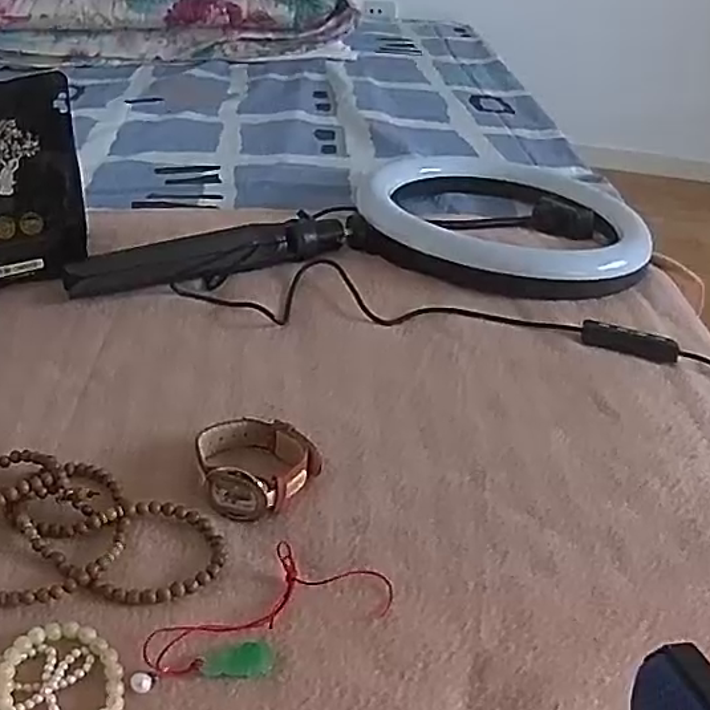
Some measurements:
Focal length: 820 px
Operator: To be horizontally centred in the wrist-camera photo, does the wristwatch need to move right or left?
Robot: right
Operator: Is the wristwatch narrow enough to fit in a gripper that opens to 0.03 m?
Robot: No.
